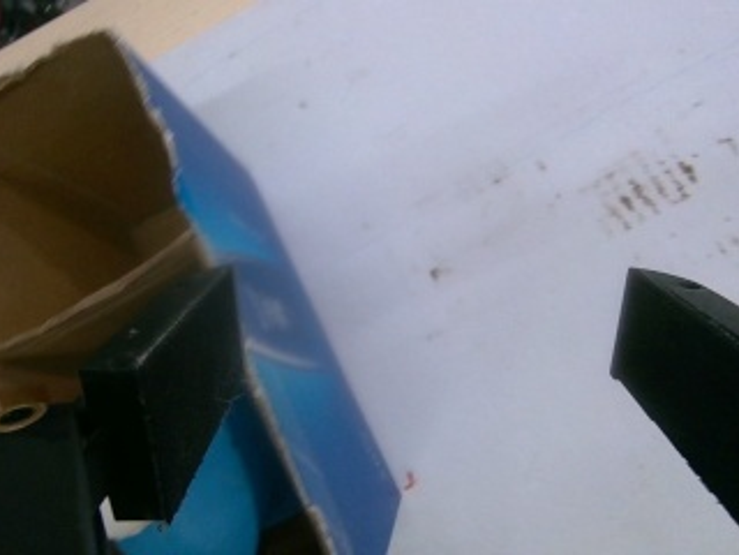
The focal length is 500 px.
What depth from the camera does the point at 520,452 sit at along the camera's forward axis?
317 millimetres

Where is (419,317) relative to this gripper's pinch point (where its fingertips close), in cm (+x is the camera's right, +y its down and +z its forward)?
(2.1, 1.9, 22.2)

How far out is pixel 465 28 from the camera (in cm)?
35.6

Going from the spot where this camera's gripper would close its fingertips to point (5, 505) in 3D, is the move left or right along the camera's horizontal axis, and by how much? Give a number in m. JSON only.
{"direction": "left", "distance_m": 0.050}

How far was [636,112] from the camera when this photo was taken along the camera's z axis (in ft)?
1.10

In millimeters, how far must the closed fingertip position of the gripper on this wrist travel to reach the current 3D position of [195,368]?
51

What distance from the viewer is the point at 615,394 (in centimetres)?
31.4

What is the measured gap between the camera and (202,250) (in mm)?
184

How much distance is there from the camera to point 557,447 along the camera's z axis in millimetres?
314

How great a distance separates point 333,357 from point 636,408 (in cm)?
19.5

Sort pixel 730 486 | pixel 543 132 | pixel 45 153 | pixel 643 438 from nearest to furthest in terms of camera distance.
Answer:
pixel 730 486
pixel 45 153
pixel 643 438
pixel 543 132

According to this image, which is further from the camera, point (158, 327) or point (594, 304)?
point (594, 304)

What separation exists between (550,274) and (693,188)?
10.9 centimetres

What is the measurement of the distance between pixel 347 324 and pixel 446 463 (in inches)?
4.35

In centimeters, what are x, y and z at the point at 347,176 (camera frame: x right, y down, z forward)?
(-1.5, -7.1, 35.3)

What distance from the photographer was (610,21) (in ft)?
1.13

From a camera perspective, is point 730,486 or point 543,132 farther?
point 543,132

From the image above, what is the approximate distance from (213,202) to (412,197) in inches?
6.27

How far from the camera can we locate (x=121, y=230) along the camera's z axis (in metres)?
0.34

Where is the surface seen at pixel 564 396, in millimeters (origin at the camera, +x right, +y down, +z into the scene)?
(125, 76, 318)

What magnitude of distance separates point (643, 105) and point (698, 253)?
0.11 m

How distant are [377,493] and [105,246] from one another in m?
0.22

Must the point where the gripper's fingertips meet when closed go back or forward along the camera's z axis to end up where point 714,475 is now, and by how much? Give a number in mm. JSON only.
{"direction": "back", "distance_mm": 38}

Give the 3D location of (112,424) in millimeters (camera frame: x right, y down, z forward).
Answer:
(-35, 20, 68)

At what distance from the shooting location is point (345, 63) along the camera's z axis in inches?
14.32

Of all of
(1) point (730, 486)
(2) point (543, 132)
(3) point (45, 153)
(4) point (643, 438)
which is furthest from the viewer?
(2) point (543, 132)

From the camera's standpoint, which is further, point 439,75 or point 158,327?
point 439,75
